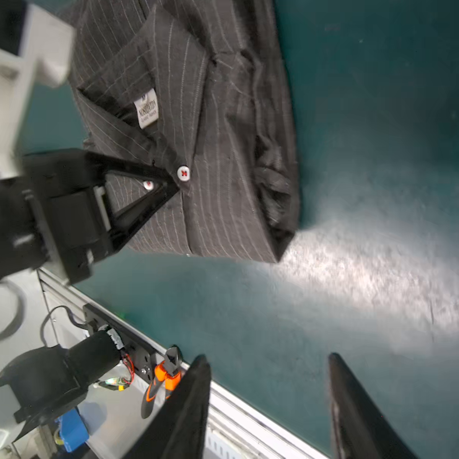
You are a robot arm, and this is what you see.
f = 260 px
To bring the fabric located at column 197, row 50 over to the white button located at column 184, row 173, does the robot need to move it down or up in the image?
Answer:
down
To bring the label located at column 145, row 104 over to the white button located at column 184, row 173, does the robot need to move it down or up in the image?
Answer:
down
Does the label located at column 145, row 104 sit right of your fingertips?
Answer:
no
To line up with the gripper, should the white button located at column 184, row 173 travel right or left across the picture?
Answer:
right
